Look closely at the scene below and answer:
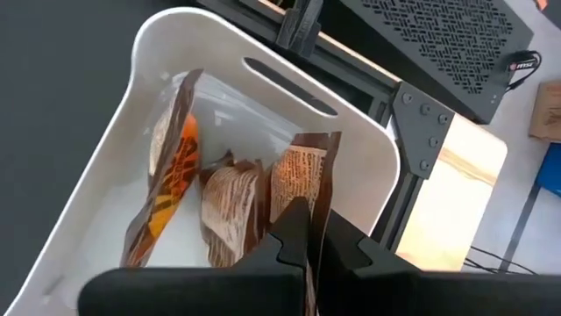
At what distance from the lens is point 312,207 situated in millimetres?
92

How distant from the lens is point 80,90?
0.170m

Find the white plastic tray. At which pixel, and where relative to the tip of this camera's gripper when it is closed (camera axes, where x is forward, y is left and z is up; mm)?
(167,36), offset (13, 59, 71)

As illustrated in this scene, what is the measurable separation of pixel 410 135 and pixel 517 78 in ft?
2.194

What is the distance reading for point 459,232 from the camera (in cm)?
28.8

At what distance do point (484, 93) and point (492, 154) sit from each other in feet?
1.482

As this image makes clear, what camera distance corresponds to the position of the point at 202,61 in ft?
0.539

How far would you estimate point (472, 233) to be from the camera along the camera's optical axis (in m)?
0.295

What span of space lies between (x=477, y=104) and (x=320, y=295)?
72.5 cm

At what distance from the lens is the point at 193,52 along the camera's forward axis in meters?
0.149

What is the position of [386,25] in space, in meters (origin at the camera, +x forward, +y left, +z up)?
(0.546, -0.203, 0.257)

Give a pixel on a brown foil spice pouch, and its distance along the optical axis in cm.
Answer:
(298,188), 10.4 cm

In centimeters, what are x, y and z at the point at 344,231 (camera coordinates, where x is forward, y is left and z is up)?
(7.5, -1.7, -1.9)

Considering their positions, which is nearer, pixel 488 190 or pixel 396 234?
pixel 396 234

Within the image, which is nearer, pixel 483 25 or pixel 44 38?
pixel 44 38

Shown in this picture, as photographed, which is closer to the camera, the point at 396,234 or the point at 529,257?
the point at 396,234

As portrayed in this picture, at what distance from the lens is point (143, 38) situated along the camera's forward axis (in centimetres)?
10.9

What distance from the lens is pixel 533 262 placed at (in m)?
1.662

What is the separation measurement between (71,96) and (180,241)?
0.370 feet
